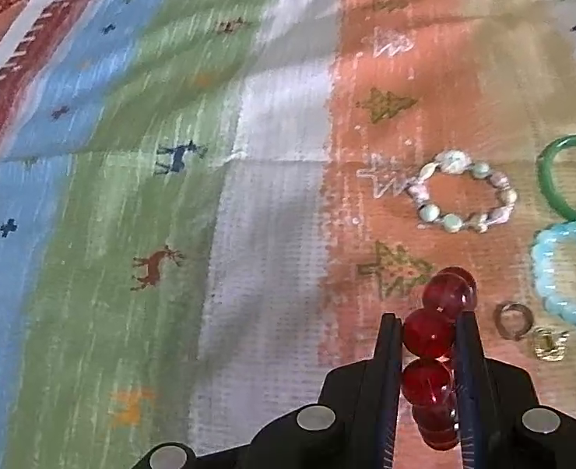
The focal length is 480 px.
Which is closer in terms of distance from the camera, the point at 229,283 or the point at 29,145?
the point at 229,283

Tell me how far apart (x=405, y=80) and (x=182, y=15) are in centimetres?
23.0

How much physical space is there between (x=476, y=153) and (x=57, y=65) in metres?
0.388

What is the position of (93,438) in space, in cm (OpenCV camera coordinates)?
(-11.0, 10.5, 22.5)

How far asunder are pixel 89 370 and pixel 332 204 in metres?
0.175

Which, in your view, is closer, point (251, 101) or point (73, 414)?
point (73, 414)

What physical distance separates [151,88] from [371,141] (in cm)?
18.6

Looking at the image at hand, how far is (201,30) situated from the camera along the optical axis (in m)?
0.405

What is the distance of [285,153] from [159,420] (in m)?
0.182

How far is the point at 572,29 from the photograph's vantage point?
364 millimetres

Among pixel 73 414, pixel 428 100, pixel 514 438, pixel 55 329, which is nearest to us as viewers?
pixel 514 438

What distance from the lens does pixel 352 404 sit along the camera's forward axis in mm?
88

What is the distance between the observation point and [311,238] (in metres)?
0.277

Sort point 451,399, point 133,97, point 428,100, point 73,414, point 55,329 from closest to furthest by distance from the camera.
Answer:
point 451,399
point 73,414
point 55,329
point 428,100
point 133,97

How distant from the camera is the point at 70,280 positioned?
28.0 centimetres

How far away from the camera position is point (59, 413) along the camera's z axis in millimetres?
234

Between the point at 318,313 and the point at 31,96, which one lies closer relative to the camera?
the point at 318,313

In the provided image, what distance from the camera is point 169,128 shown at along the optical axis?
338 millimetres

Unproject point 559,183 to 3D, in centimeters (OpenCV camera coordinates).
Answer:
(17.6, -3.3, 27.6)

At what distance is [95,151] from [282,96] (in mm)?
147

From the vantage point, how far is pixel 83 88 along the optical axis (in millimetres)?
382

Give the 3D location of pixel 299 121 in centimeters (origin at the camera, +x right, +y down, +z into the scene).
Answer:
(0.6, -7.8, 32.9)

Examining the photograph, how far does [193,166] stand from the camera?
1.038 feet
